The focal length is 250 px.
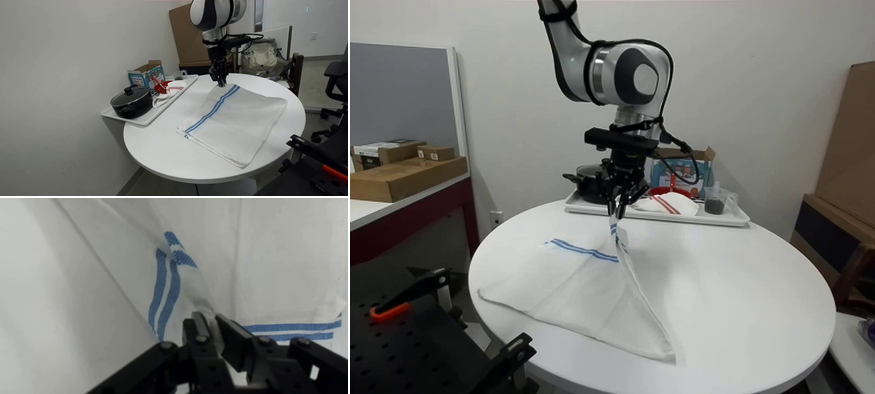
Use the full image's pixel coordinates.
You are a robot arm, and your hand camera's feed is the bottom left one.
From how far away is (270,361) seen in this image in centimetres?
10.3

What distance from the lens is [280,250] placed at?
0.316m

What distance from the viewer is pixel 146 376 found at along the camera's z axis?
0.320ft

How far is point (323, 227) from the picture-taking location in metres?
0.318

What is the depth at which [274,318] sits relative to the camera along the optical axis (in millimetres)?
329

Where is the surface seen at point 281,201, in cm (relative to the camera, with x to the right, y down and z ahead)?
(13.0, -11.4, 30.7)

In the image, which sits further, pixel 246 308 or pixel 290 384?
pixel 246 308

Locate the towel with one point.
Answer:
(216, 247)

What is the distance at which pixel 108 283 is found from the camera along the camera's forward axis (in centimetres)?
30.0

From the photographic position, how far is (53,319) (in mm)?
300

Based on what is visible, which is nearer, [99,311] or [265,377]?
[265,377]

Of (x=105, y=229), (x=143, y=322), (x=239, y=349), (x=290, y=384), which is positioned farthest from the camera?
(x=143, y=322)

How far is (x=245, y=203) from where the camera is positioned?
11.93 inches

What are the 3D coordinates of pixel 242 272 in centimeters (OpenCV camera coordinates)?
(8.7, -3.0, 31.5)

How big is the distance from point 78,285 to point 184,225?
0.148 m

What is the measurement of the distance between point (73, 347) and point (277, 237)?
292 mm

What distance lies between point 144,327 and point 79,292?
0.091 metres
